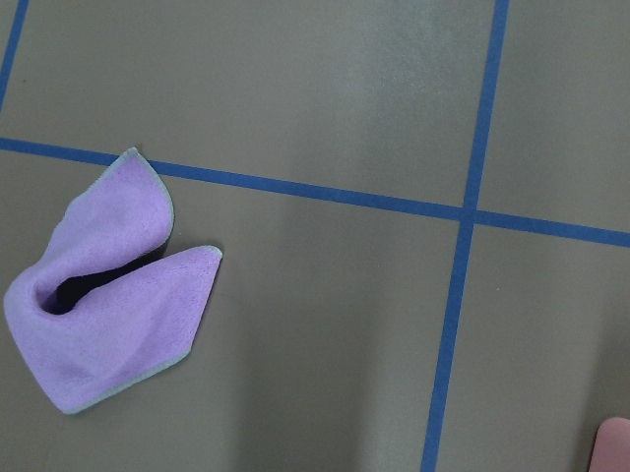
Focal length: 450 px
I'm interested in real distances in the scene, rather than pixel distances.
* **measured distance point <413, 347> to point <389, 44>:** 227 mm
* **sensor-to-point <568, 371> distance:** 307 mm
* **depth of point <182, 372>:** 342 mm
* **point <17, 135> to point <182, 372> straight line:** 243 mm
* **closer one (point <413, 347>, point <17, 135>):** Point <413, 347>
